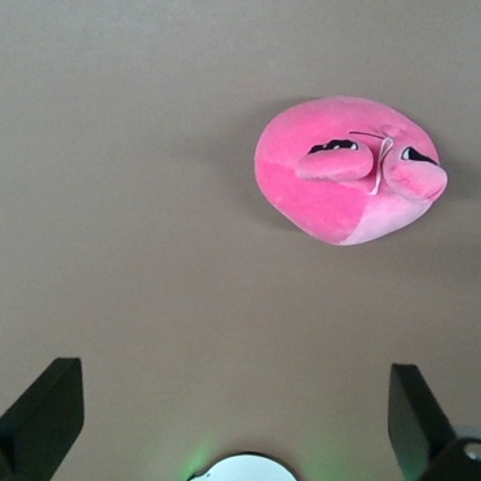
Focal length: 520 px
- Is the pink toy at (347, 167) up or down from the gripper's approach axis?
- Up
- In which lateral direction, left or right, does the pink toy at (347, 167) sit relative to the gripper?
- Right
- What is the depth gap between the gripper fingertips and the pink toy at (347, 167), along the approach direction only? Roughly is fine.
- 25cm
